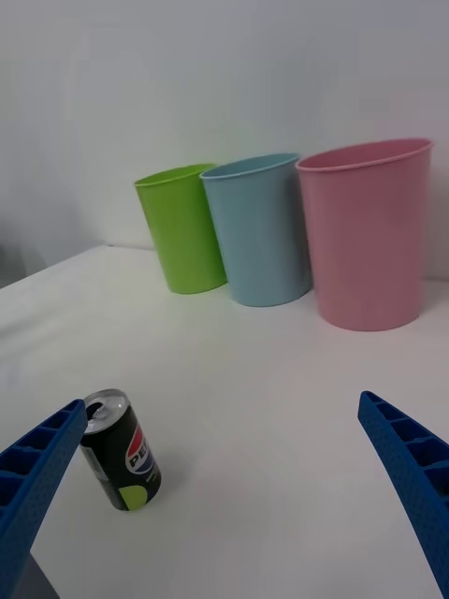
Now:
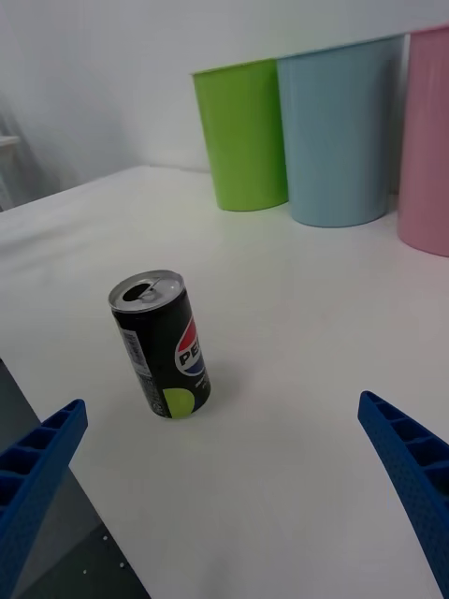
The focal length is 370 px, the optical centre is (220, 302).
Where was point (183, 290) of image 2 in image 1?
[128, 406]
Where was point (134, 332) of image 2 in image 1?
[90, 448]
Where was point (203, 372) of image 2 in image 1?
[152, 467]
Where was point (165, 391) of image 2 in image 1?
[120, 490]
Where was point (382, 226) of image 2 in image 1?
[305, 303]
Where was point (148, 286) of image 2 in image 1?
[100, 406]
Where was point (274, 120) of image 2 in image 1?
[207, 217]
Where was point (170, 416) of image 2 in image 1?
[128, 509]
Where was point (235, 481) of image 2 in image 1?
[181, 562]
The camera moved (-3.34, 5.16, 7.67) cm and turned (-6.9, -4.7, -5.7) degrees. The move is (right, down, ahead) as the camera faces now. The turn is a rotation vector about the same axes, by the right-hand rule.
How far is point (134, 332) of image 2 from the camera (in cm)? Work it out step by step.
Same point in image 1: (90, 448)
Lens distortion: small
Without the rotation = (90, 448) rotated by (6.9, 4.7, 5.7) degrees = (116, 385)
Parallax in y = 385 − 332 = 53 px
Pixels from centre = 385 − 302 = 83 px
Depth = (focal length × move down − pixels from centre × move ahead) ÷ parallax = (370 × 5.16 − 83 × 7.67) ÷ 53 = (1909.2 − 636.61) ÷ 53 = 1272.59 ÷ 53 = 24.0 cm
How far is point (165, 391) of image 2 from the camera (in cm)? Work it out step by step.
Same point in image 1: (120, 490)
Lens distortion: small
Without the rotation = (120, 490) rotated by (6.9, 4.7, 5.7) degrees = (141, 426)
Parallax in y = 426 − 391 = 35 px
Pixels from centre = 426 − 302 = 124 px
Depth = (focal length × move down − pixels from centre × move ahead) ÷ parallax = (370 × 5.16 − 124 × 7.67) ÷ 35 = (1909.2 − 951.08) ÷ 35 = 958.12 ÷ 35 = 27.4 cm
